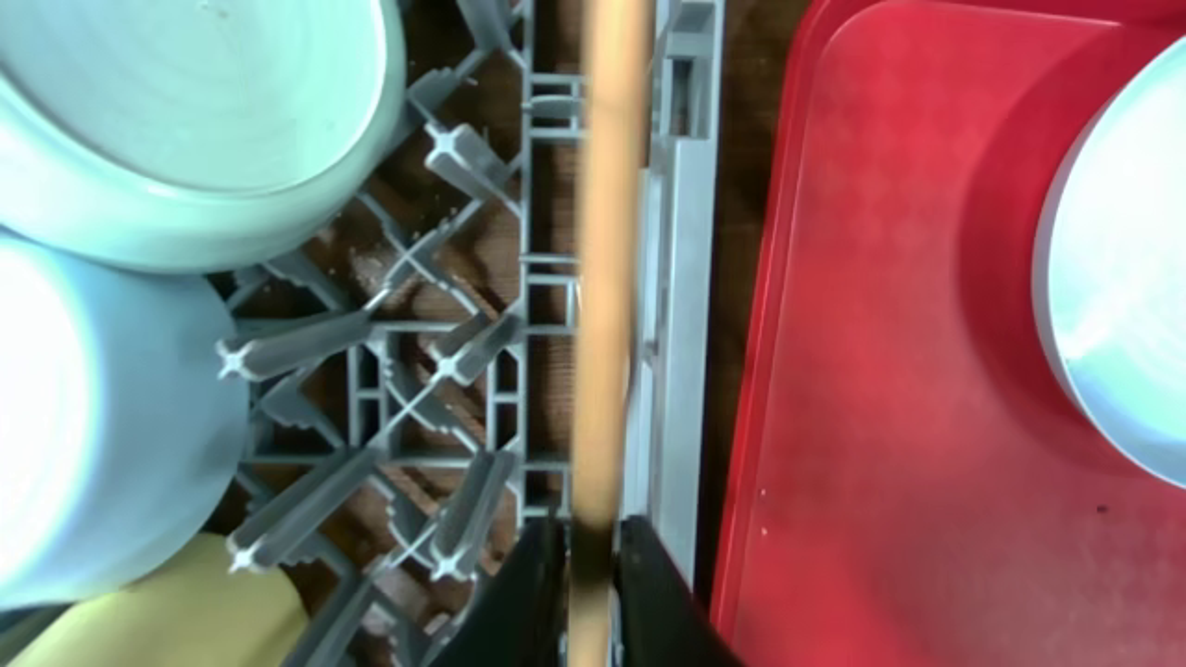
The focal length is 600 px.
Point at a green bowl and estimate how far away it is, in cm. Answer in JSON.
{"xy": [204, 112], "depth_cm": 13.3}
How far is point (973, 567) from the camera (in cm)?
25.3
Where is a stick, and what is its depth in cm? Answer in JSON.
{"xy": [612, 278], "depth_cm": 7.7}
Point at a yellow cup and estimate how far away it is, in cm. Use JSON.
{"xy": [204, 621], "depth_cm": 18.0}
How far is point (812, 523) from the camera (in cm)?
24.9
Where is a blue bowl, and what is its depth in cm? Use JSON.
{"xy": [93, 427], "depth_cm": 14.5}
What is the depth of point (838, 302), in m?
0.24
